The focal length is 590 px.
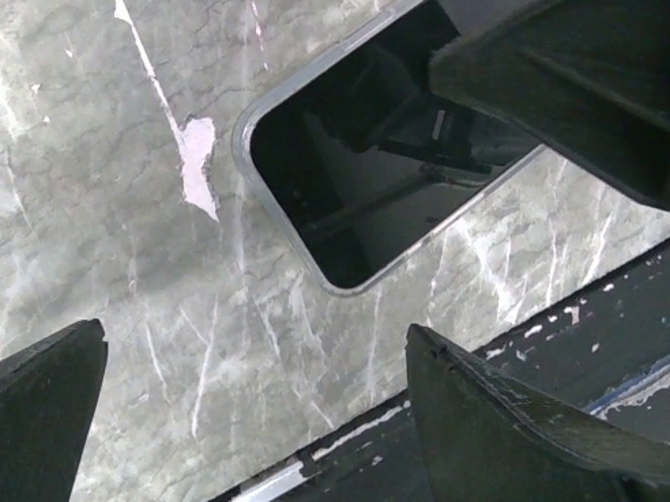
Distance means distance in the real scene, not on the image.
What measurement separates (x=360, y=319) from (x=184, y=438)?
0.261 feet

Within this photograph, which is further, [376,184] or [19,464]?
[376,184]

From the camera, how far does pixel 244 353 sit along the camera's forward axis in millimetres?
211

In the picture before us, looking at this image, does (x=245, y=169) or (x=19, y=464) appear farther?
(x=245, y=169)

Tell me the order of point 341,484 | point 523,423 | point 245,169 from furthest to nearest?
point 341,484
point 245,169
point 523,423

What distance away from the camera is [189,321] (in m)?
0.20

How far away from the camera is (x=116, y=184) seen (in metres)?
0.17

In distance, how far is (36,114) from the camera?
0.16m

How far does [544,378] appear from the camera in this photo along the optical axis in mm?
279

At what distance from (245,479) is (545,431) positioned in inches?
6.71

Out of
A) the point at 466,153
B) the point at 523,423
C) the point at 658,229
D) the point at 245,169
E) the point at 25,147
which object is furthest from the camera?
the point at 658,229

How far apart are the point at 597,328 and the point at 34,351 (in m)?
0.25

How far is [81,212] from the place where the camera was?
0.17 m

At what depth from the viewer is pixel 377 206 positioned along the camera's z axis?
0.21 m

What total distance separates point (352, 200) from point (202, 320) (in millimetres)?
67

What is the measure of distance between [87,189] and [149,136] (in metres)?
0.03

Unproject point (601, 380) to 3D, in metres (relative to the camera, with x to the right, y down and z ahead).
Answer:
(0.128, 0.063, 0.296)

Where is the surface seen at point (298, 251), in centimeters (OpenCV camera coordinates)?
(-1.3, 0.0, 20.8)

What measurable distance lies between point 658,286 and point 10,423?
288 mm

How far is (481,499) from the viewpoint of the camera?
0.316 feet

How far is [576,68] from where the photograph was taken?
0.498 ft

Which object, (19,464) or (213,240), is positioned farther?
(213,240)

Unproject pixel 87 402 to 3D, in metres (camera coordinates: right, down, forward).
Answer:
(-0.058, 0.036, 0.132)
